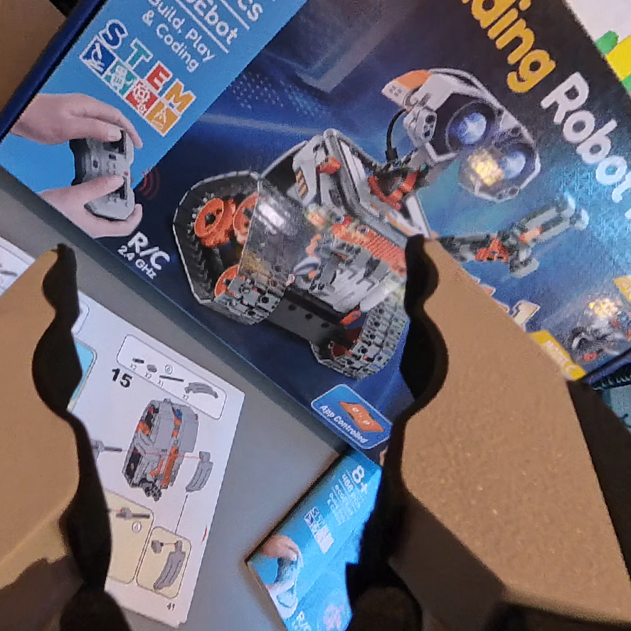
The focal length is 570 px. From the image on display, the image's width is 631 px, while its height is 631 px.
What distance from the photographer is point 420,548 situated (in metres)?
0.073

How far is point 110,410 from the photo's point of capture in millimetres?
280

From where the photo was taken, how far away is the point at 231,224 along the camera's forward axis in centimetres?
27.8

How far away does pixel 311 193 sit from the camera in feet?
0.893

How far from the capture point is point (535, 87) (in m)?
0.254

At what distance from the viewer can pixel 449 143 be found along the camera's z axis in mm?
264

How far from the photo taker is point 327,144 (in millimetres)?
260

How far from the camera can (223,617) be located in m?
0.293
